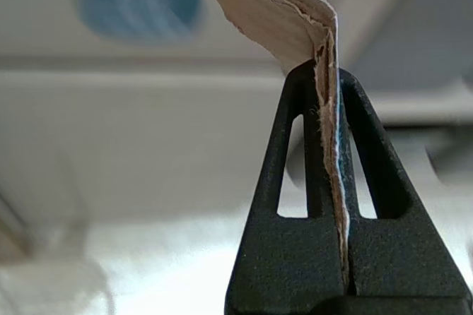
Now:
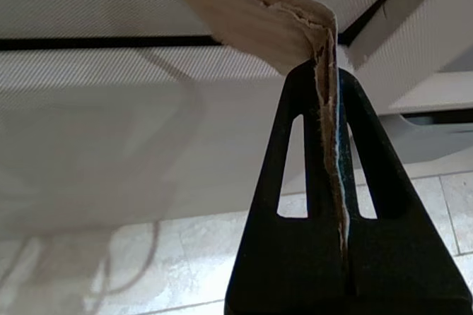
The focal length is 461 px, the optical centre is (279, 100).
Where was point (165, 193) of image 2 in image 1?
[186, 174]
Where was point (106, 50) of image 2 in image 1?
[183, 66]
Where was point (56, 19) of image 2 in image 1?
[170, 51]
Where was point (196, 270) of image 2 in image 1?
[199, 251]
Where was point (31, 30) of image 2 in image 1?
[158, 55]
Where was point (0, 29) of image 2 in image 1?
[147, 54]
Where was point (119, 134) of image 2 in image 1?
[177, 114]
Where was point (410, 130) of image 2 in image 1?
hidden
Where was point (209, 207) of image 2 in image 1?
[212, 201]
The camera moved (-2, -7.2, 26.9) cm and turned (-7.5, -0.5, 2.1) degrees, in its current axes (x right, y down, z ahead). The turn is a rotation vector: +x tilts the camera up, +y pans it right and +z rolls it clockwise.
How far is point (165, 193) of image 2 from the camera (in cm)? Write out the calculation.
Same point in image 1: (186, 174)
Lens distortion: small
With the camera's turn undone = (186, 174) rotated by (7.5, 0.5, -2.1) degrees = (193, 116)
Disparity in y = 116 - 193 = -77 px
Pixels from centre = 116 - 100 = 16 px
Depth = (focal length * move down - pixels from centre * move ahead) / disparity = (461 * (-7.2) - 16 * 26.9) / (-77) = (-3319.2 - 430.4) / (-77) = -3749.6 / (-77) = 48.7 cm
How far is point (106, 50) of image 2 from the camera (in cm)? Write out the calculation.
Same point in image 1: (183, 66)
Lens distortion: small
With the camera's turn undone = (183, 66) rotated by (7.5, 0.5, -2.1) degrees = (183, 8)
Disparity in x = 183 - 106 = 77 px
Pixels from centre = 183 - 279 = -96 px
Depth = (focal length * move right - pixels from centre * move ahead) / disparity = (461 * (-2) - (-96) * 26.9) / 77 = (-922 - (-2582.4)) / 77 = 1660.4 / 77 = 21.6 cm
